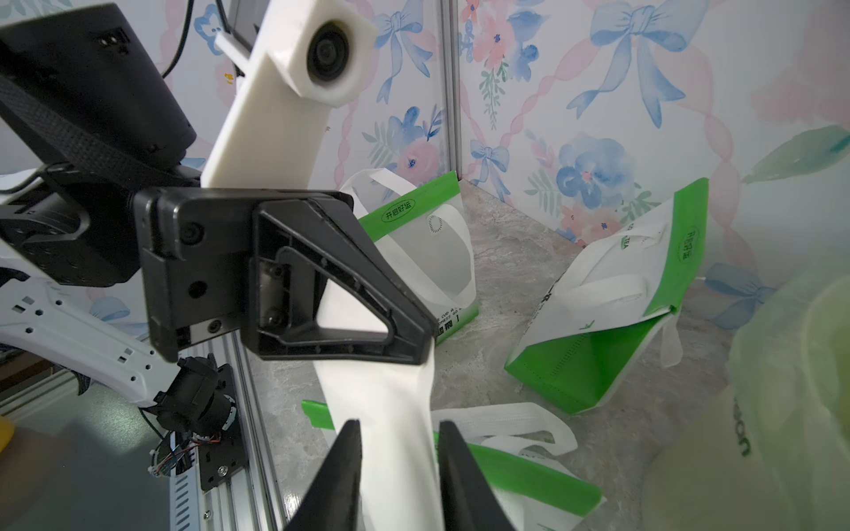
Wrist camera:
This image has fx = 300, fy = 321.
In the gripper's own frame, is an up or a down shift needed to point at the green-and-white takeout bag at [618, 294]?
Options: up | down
down
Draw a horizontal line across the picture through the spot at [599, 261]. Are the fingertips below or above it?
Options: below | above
below
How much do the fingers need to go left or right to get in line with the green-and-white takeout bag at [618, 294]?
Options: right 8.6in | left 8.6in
right 8.6in
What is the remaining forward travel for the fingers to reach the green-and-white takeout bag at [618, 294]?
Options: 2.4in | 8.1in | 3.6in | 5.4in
8.1in
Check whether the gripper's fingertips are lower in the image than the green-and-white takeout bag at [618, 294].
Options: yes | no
yes
